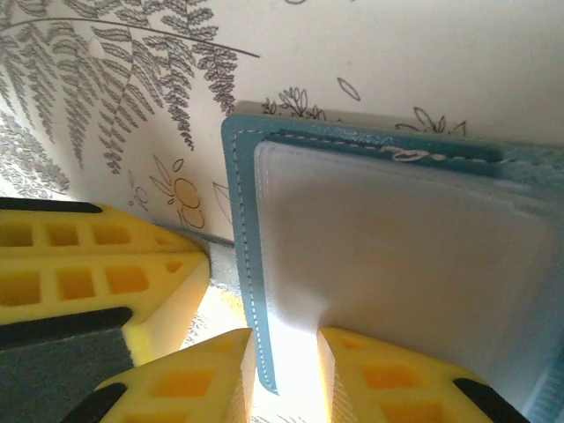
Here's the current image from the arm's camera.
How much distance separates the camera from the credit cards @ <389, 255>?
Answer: ~7.1cm
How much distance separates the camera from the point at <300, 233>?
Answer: ~8.1cm
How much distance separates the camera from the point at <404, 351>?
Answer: ~7.4cm
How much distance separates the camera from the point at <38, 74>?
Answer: ~12.1cm
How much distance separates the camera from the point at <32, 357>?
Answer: ~6.7cm
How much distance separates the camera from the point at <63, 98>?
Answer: ~12.0cm
